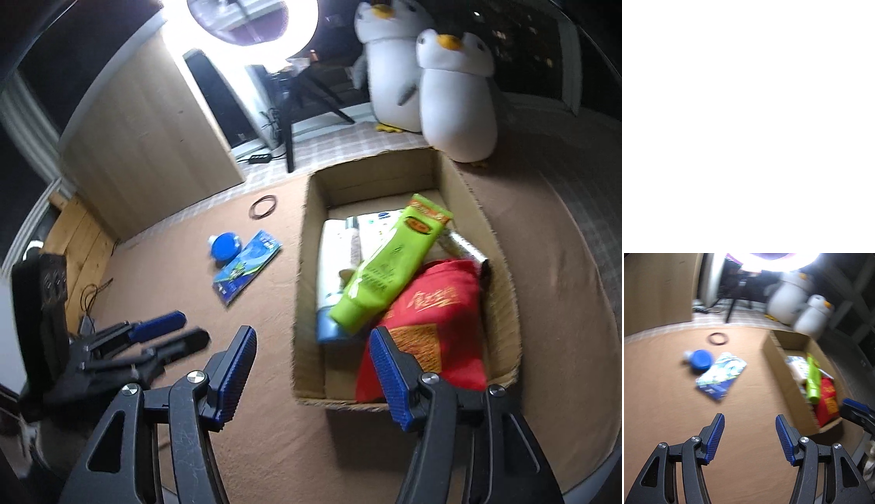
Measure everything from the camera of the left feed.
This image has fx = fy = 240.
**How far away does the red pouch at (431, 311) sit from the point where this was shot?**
0.15 meters.

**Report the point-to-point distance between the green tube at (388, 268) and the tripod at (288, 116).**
0.34 meters.

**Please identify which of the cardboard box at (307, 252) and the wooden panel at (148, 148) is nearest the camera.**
The cardboard box.

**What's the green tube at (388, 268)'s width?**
0.04 meters.

